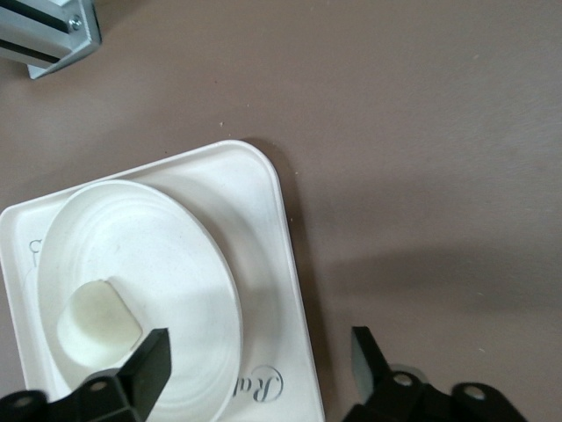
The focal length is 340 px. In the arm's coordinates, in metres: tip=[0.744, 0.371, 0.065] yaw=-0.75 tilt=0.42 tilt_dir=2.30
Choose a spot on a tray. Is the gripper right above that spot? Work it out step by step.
Tray: pixel (223, 180)
Where the gripper would land: (304, 297)
Gap right in the picture ≈ -0.057 m
Gap up in the picture ≈ 0.076 m
Picture right, in the arm's axes = (cos(yaw), sin(yaw)) = (cos(-0.75), sin(-0.75)) = (0.732, -0.682)
Picture up, in the arm's axes = (-sin(yaw), cos(yaw)) = (0.682, 0.732)
Move = gap right · picture right + gap up · picture up = -0.057 · (0.732, -0.682) + 0.076 · (0.682, 0.732) = (0.010, 0.095) m
New position = tip + move = (0.744, 0.371) + (0.010, 0.095) = (0.754, 0.466) m
Distance to move = √(0.010² + 0.095²) = 0.096 m
Lined up (within 0.02 m)? 0.096 ≥ 0.02, so no
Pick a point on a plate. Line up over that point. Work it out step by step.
Plate: pixel (119, 233)
Where the gripper would land: (304, 297)
Gap right in the picture ≈ -0.157 m
Gap up in the picture ≈ 0.035 m
Picture right, in the arm's axes = (cos(yaw), sin(yaw)) = (cos(-0.75), sin(-0.75)) = (0.732, -0.682)
Picture up, in the arm's axes = (-sin(yaw), cos(yaw)) = (0.682, 0.732)
Move = gap right · picture right + gap up · picture up = -0.157 · (0.732, -0.682) + 0.035 · (0.682, 0.732) = (-0.091, 0.133) m
New position = tip + move = (0.744, 0.371) + (-0.091, 0.133) = (0.653, 0.504) m
Distance to move = √((-0.091)² + 0.133²) = 0.161 m
Already lined up (within 0.02 m)? 0.161 ≥ 0.02, so no
